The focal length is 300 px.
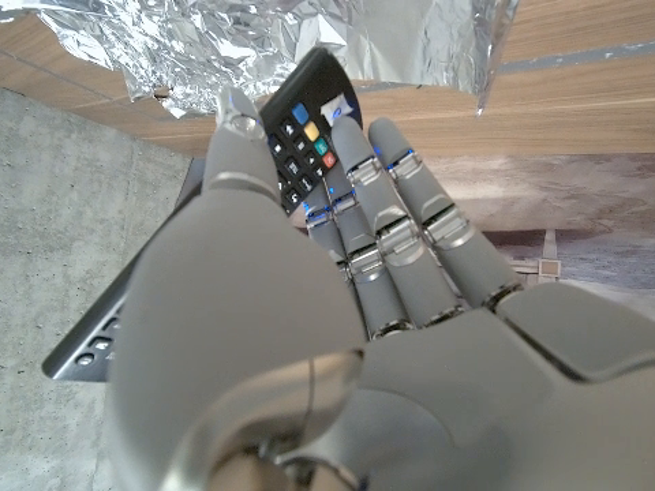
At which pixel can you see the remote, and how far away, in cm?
[307,126], 13.3 cm

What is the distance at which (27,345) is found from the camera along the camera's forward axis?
72.2cm

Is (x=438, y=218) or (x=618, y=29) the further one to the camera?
(x=618, y=29)

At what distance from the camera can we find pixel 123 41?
36.1cm

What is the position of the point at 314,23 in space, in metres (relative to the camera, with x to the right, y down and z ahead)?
(-0.012, -0.192, 0.291)

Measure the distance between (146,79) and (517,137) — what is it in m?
0.534

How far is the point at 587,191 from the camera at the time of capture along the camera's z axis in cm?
46.8

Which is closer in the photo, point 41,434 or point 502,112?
point 502,112

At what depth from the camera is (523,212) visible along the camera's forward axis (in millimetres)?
510

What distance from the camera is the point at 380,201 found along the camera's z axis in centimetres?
11.1

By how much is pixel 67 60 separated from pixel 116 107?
0.171 m

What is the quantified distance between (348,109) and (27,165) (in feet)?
2.857

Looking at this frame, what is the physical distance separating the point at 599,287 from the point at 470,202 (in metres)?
0.229

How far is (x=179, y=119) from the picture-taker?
25.54 inches

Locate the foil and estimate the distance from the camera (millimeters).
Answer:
(251, 42), 331 millimeters

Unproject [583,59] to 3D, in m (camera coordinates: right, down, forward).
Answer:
(0.244, -0.163, 0.283)

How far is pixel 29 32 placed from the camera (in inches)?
16.26

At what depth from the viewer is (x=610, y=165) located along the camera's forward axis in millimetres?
462

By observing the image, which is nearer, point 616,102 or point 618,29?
point 618,29
